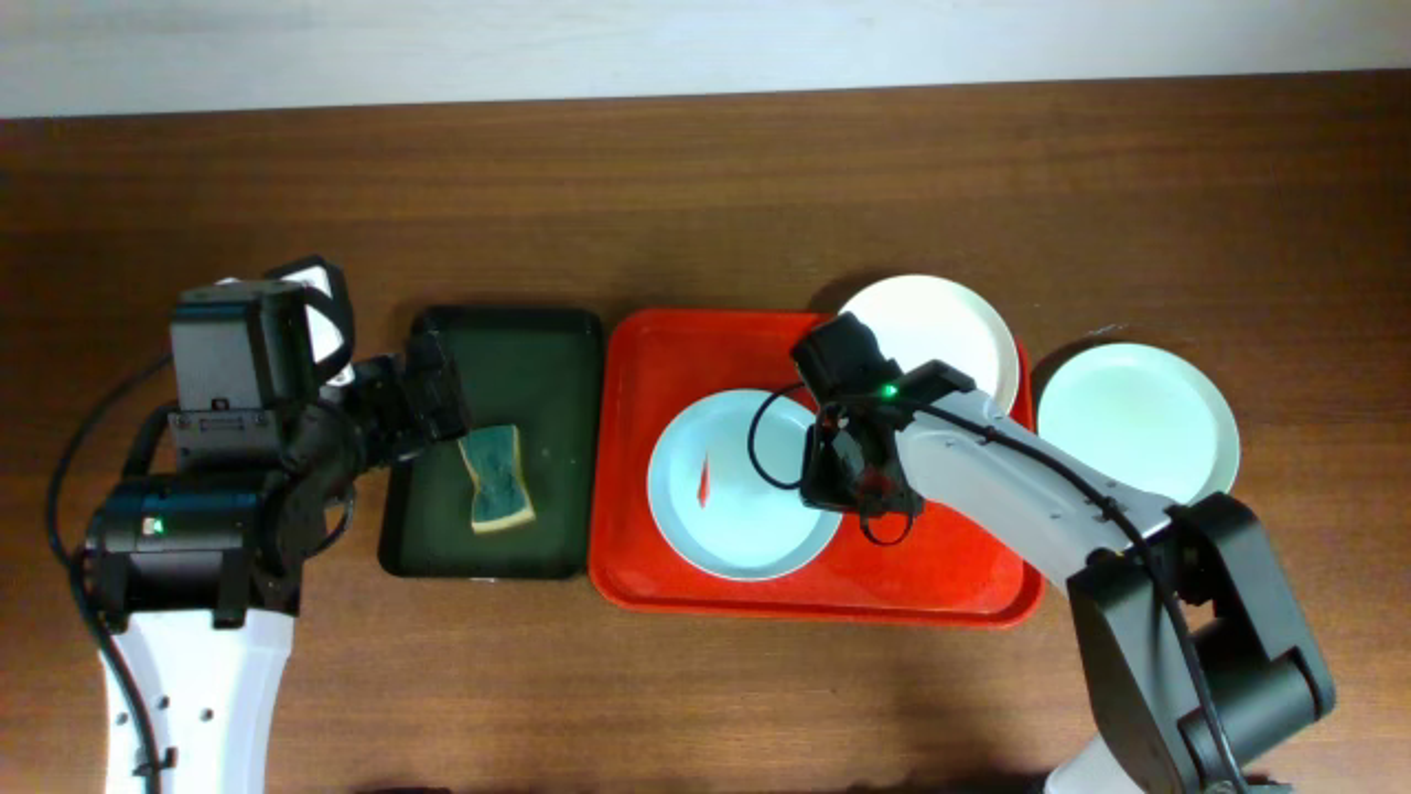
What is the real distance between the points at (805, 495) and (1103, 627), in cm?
37.8
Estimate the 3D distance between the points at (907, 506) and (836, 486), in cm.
6.1
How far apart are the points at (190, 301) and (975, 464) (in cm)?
41.6
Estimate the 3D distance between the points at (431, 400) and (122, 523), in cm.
21.3
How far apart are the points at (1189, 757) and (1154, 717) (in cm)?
2.5
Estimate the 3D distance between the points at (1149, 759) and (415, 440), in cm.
42.8
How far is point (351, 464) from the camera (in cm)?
55.5
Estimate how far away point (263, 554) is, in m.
0.431
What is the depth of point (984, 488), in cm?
56.5
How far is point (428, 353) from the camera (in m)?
0.614
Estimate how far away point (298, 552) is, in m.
0.452
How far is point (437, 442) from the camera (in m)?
0.622
